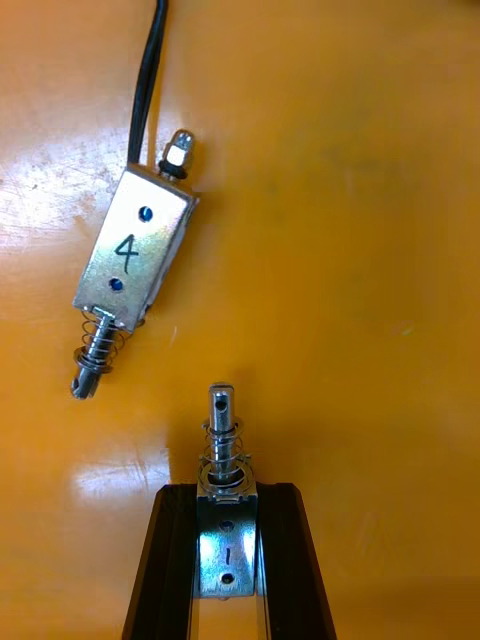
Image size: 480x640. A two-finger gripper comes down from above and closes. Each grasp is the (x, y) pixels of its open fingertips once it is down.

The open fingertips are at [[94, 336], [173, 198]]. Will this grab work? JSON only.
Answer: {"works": false, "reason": "too_narrow"}

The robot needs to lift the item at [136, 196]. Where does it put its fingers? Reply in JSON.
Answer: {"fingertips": [[53, 234], [206, 306]]}

